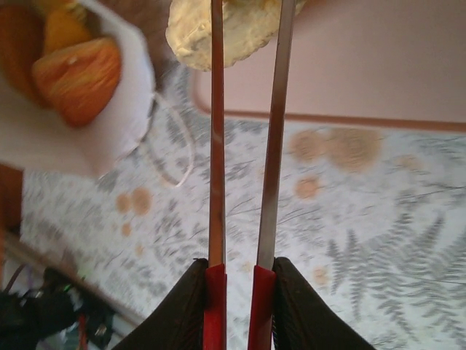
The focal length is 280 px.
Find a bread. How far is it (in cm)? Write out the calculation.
Position in the image: (78, 76)
Edge pixels: (47, 98), (121, 65)
Apparent size = √((121 - 47)² + (98 - 65)²) = 81 px
Real size ≈ 10.7 cm
Depth = focal length · real size / apparent size = 280 · 10.7 / 81 = 37.0 cm
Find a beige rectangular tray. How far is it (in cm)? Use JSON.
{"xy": [382, 62], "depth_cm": 22.3}
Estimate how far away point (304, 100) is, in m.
0.259
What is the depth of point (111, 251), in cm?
42.7
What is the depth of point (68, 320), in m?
0.440
